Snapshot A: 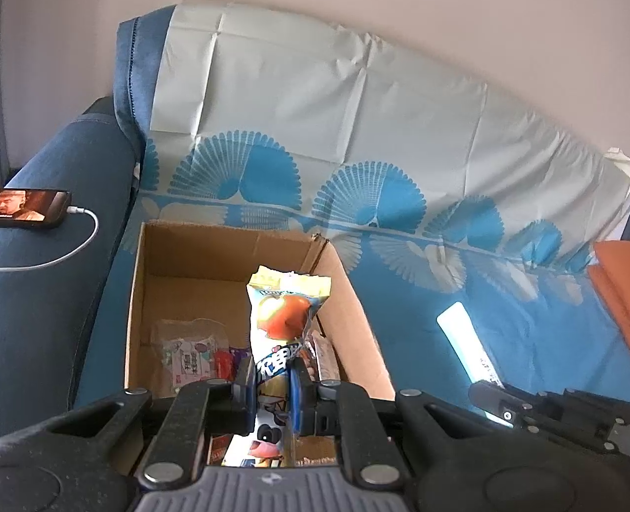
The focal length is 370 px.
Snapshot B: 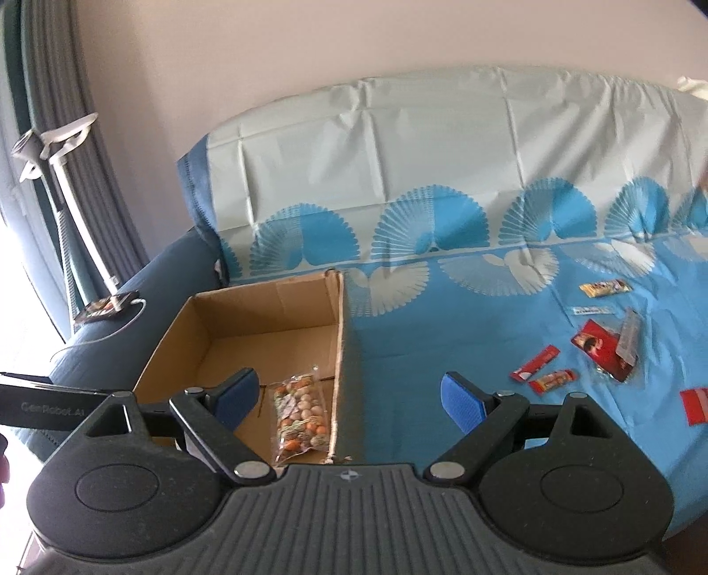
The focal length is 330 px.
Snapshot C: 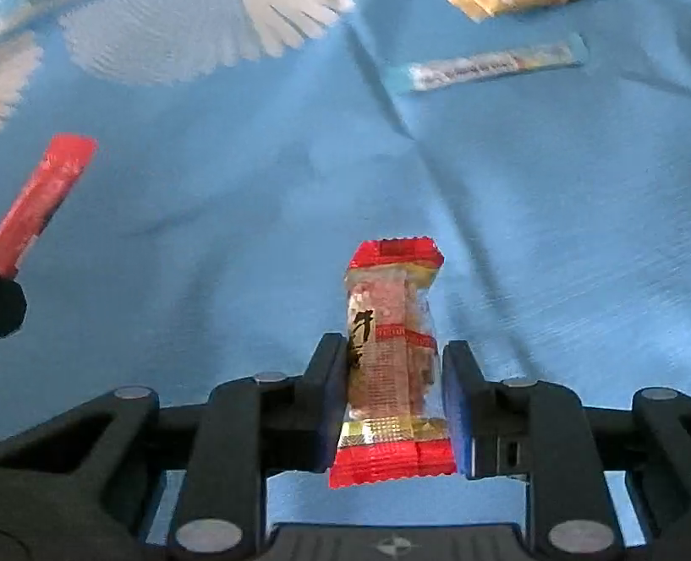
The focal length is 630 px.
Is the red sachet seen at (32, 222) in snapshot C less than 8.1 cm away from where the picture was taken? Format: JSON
{"answer": false}

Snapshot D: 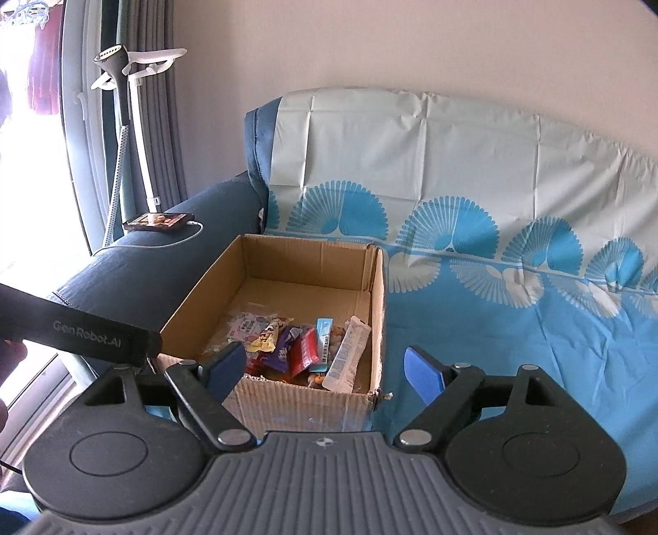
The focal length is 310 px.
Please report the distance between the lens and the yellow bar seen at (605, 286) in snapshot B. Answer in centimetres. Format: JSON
{"answer_cm": 50.1}

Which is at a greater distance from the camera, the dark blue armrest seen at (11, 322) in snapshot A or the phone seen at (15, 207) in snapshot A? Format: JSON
{"answer": "phone"}

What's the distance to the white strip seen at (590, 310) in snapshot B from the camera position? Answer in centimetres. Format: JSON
{"answer_cm": 48.6}

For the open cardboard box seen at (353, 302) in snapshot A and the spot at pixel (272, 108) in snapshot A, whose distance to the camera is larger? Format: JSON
{"answer": "spot at pixel (272, 108) in snapshot A"}

